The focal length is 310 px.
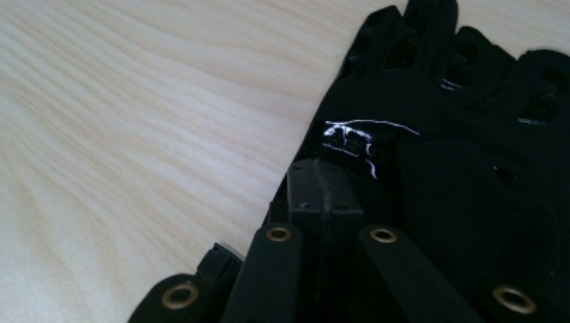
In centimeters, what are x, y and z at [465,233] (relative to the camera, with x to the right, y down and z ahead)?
(5.4, 2.2, 9.2)

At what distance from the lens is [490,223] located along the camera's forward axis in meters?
0.093

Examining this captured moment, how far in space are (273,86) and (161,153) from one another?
0.194 feet

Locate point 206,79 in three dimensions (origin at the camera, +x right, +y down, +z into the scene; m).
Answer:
(-0.038, -0.039, 0.146)

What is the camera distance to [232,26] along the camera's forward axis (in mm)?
163

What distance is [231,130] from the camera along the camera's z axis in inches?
5.27

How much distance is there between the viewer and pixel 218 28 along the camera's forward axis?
0.531ft

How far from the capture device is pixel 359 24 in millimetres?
165

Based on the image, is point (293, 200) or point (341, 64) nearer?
point (293, 200)

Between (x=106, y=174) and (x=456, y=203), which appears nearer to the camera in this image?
(x=456, y=203)

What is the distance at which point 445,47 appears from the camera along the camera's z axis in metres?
0.146

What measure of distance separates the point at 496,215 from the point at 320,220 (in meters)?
0.060

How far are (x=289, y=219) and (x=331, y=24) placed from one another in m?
0.128

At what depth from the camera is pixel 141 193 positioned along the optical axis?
0.120 m

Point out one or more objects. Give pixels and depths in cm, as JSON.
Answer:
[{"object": "black fingerless glove", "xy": [469, 154], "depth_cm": 10.8}, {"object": "small white-printed label", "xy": [353, 141], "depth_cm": 11.1}]

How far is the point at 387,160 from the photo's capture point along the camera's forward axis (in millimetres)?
107

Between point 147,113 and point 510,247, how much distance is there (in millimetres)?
144

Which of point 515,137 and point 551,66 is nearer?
point 515,137
